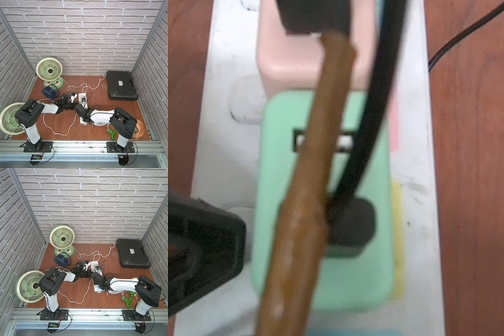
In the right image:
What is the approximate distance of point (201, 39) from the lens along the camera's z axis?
164 mm

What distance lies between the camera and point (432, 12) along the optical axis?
169 millimetres

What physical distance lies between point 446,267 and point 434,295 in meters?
0.021

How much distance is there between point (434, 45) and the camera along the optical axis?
163 mm

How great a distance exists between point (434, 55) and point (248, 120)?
0.273 feet

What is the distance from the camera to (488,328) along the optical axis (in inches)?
5.09

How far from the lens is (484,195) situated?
0.471 ft

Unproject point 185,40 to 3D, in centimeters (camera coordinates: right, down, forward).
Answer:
(-6.6, -5.2, 16.4)

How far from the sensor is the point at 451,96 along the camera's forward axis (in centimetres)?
15.6

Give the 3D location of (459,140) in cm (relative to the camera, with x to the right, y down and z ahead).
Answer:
(4.9, -1.0, 15.0)

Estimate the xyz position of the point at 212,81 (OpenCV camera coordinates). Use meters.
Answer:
(-0.047, -0.031, 0.142)

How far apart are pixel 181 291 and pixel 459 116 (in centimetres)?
11.8

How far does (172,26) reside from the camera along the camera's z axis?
0.545 ft

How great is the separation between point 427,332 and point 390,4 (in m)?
0.093

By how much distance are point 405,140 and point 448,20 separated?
0.222 feet

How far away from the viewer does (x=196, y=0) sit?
17.0cm

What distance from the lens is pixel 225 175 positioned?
132 millimetres
